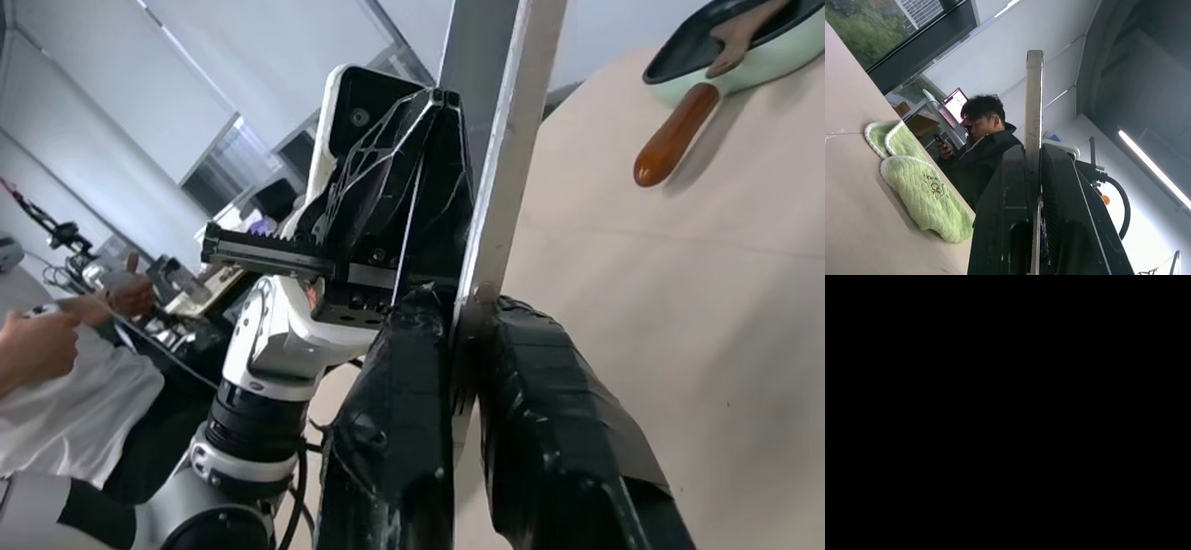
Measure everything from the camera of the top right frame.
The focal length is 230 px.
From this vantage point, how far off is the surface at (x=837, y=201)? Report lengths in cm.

23.9

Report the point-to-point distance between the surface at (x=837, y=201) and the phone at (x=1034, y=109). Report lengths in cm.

25.6

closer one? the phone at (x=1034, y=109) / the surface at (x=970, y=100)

phone at (x=1034, y=109)

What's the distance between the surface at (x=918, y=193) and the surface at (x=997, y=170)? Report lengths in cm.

32.6

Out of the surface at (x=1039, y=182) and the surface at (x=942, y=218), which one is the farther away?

surface at (x=942, y=218)

